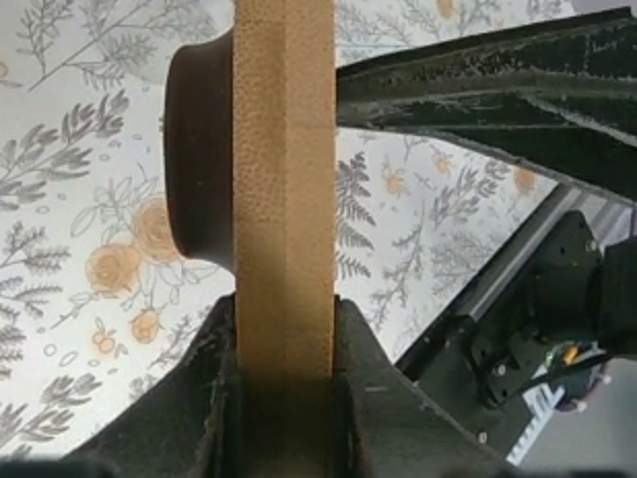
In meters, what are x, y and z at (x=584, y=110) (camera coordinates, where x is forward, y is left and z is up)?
(0.135, -0.044, 0.022)

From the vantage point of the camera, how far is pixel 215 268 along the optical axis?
0.496m

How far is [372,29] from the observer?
60.1 centimetres

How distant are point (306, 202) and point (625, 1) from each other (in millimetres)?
813

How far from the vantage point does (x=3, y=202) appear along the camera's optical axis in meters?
0.417

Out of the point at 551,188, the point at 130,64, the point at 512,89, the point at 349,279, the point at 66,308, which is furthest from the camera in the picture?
the point at 551,188

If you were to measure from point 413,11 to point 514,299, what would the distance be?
9.71 inches

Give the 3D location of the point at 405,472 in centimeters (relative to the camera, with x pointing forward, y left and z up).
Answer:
(7.3, -0.8, -2.1)

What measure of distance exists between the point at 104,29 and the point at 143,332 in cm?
17.6

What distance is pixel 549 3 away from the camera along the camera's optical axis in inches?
29.62

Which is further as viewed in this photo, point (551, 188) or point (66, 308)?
point (551, 188)

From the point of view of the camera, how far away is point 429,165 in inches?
24.72

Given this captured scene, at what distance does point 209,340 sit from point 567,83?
6.5 centimetres

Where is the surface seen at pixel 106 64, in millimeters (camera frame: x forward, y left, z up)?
(460, 123, 101)

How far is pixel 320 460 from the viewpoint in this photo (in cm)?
10.5

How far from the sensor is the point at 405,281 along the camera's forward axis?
0.601m

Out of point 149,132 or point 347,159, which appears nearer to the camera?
point 149,132

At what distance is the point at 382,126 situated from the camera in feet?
0.479

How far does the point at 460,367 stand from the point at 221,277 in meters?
0.222

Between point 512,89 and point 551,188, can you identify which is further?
point 551,188

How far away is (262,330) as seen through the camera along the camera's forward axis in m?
0.099

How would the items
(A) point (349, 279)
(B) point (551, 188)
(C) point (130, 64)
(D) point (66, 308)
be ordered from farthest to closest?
(B) point (551, 188)
(A) point (349, 279)
(C) point (130, 64)
(D) point (66, 308)
